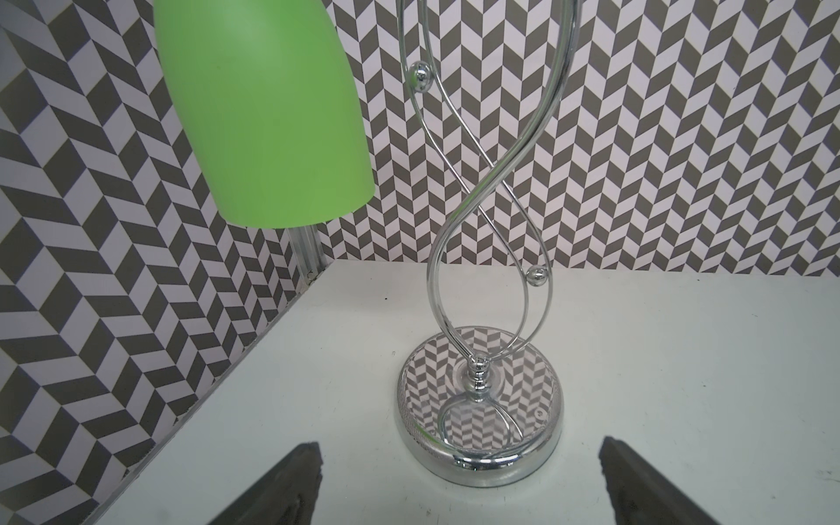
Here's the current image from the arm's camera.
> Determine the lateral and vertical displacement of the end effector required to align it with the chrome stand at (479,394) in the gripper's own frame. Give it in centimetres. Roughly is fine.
right: 3 centimetres, down: 11 centimetres
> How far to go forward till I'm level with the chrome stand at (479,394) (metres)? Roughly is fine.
about 0.12 metres
